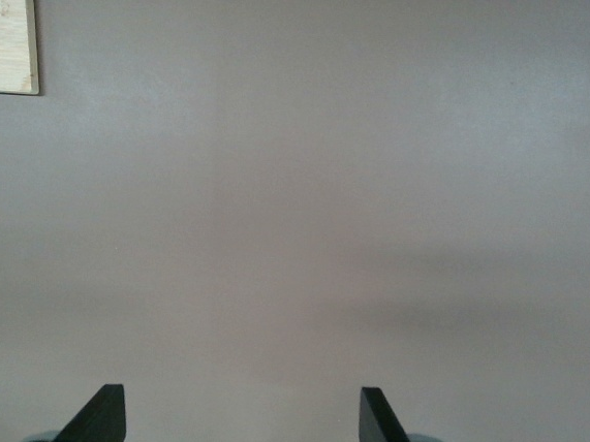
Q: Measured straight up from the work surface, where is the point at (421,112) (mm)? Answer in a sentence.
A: It's 0 millimeters up.
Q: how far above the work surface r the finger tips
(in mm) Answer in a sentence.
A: The drop is 411 millimeters.
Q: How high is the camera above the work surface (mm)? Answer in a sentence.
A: The camera is at 557 millimeters.
